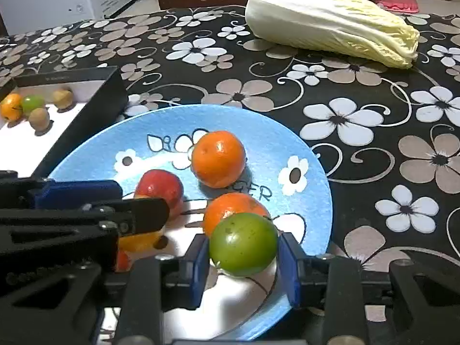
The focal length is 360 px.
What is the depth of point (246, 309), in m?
0.19
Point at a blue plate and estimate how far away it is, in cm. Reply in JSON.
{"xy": [285, 176], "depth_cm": 24.8}
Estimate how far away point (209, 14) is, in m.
0.54
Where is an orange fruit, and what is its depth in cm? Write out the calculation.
Location: (218, 154)
Edge pixels: (218, 131), (218, 188)
Size in pixels = 188 - 131 = 57 px
True size ~ 3.9 cm
Depth = focal length * true size / size in pixels = 360 * 3.9 / 57 = 24.6 cm
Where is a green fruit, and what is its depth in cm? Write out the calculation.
Location: (242, 244)
Edge pixels: (243, 212), (243, 276)
Size in pixels = 276 - 212 = 64 px
True size ~ 2.6 cm
Depth = focal length * true size / size in pixels = 360 * 2.6 / 64 = 14.6 cm
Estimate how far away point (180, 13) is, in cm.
56.4
